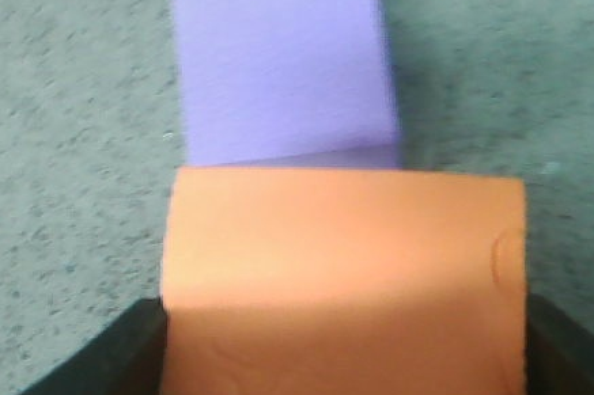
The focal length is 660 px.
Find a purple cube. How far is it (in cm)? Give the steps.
Pixel: (287, 87)
Edges: (180, 75), (387, 57)
Apparent span = √((387 − 180)² + (75 − 57)²) = 208 px
True span ≈ 6.1 cm
Depth = focal length × true span / apparent span = 660 × 6.1 / 208 = 19.4 cm
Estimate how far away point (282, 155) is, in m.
0.189
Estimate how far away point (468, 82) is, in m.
0.250
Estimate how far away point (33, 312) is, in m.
0.250
